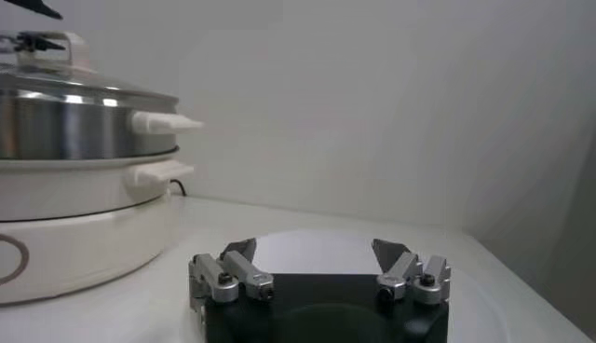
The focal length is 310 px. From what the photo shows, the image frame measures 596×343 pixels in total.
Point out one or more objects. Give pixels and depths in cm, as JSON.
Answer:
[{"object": "white plate", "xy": [307, 244], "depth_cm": 47.3}]

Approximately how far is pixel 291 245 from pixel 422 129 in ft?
1.21

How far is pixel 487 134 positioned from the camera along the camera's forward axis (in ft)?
2.00

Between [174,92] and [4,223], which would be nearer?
[4,223]

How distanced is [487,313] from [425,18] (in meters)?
0.52

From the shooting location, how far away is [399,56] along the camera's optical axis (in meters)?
0.61

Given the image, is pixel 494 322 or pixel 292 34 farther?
pixel 292 34

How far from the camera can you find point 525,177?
0.62m

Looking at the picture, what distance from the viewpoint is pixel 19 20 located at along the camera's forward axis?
28.88 inches

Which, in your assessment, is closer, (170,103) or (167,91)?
(170,103)

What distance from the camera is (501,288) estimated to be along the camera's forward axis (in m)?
0.43

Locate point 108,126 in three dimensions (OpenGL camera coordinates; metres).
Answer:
(-0.197, 0.048, -0.309)

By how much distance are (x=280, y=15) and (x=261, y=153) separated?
291 millimetres

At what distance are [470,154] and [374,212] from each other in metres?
0.23

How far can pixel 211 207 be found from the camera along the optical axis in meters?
0.67

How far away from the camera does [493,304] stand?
1.090ft

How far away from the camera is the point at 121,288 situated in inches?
13.76

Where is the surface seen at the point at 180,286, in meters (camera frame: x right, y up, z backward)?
(-0.146, -0.137, -0.365)
